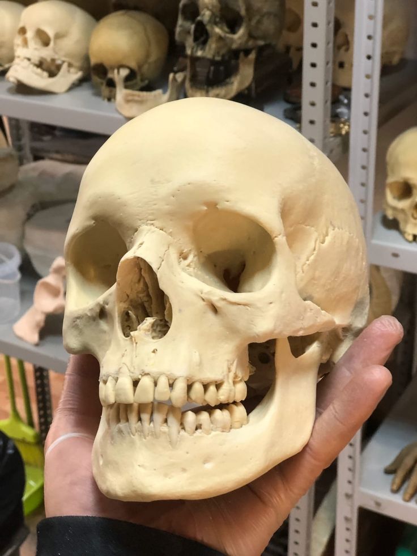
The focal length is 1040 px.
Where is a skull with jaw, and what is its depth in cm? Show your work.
Pixel: (208, 293)
Opposite edges: (183, 497), (234, 104)
Span in the image = √((234 - 183)² + (497 - 104)²) = 396 px
True span ≈ 20.5 cm
Distance from the camera = focal length × true span / span in the image = 1040 × 20.5 / 396 = 53.8 cm
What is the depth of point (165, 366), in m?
0.514
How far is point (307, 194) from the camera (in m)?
0.551
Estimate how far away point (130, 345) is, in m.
0.528
